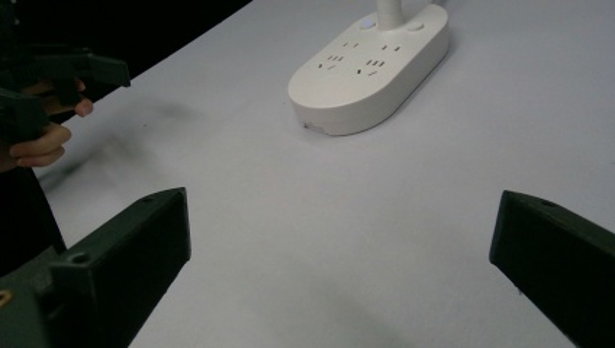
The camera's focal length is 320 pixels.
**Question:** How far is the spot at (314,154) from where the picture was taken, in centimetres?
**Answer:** 25.6 centimetres

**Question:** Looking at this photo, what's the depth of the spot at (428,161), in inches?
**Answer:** 8.4 inches

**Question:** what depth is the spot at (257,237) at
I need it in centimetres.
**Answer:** 21.7 centimetres

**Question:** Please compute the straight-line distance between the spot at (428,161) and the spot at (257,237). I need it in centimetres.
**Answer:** 12.7 centimetres

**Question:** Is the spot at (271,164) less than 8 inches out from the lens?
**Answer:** no

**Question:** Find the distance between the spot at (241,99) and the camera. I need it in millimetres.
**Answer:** 361 millimetres

